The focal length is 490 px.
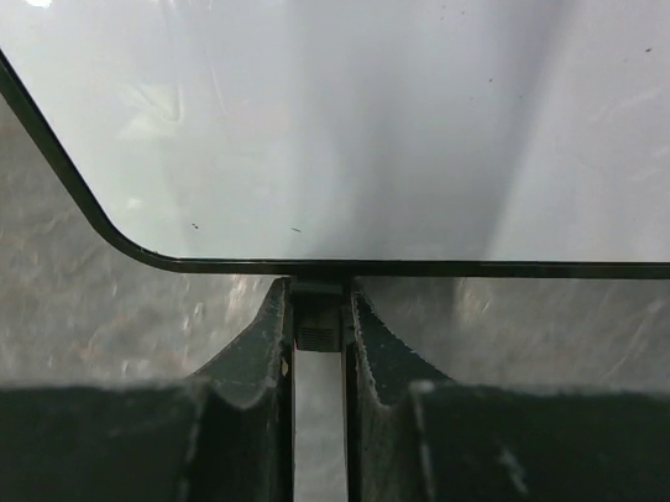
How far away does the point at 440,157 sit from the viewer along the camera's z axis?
10.7 centimetres

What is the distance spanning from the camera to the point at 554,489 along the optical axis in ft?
0.10

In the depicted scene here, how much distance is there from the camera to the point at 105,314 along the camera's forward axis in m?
0.17

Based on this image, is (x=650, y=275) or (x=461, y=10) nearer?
(x=461, y=10)

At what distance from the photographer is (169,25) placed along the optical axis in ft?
0.28

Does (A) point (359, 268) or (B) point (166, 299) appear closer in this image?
(A) point (359, 268)

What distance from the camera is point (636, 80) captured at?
0.09 metres

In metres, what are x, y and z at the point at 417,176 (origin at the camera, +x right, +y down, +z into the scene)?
(0.019, -0.017, 0.110)

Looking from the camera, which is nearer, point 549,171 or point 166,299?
point 549,171

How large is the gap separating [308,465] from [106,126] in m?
0.13

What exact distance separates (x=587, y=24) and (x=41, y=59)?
0.10 m

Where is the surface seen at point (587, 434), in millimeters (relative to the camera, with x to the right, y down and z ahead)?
(17, 12, 33)

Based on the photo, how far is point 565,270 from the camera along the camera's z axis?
13.4cm

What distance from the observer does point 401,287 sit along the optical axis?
151mm

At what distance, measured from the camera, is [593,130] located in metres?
0.10

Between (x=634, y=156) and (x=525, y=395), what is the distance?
93 millimetres

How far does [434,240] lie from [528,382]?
0.202 ft

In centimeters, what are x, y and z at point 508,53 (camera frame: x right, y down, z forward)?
(3.3, -3.7, 9.0)

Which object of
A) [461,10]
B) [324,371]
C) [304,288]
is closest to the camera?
[461,10]

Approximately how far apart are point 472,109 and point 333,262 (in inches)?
2.14

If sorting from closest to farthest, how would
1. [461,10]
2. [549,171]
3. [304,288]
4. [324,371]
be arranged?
[461,10] < [549,171] < [304,288] < [324,371]

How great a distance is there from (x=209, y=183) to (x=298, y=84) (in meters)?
0.03

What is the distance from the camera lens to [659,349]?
0.14 meters
